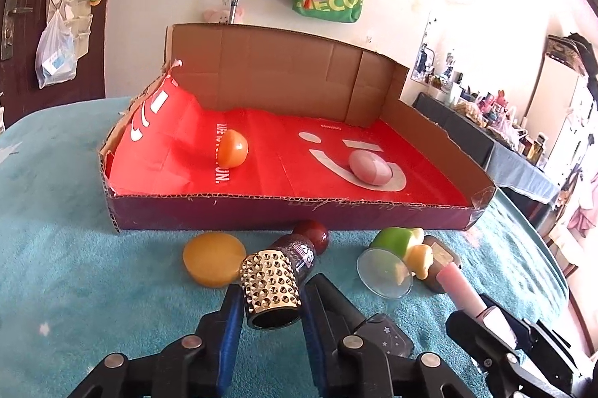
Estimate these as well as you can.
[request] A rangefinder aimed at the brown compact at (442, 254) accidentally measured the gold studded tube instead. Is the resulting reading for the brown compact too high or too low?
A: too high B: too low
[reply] B
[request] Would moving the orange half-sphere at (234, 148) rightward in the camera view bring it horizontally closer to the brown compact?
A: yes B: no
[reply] A
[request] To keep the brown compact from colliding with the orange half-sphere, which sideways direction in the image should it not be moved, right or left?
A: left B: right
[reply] A
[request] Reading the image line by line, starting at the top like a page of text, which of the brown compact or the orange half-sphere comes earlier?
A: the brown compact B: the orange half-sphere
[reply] B
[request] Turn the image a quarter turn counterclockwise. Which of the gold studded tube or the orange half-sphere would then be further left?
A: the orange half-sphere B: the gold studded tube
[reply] A
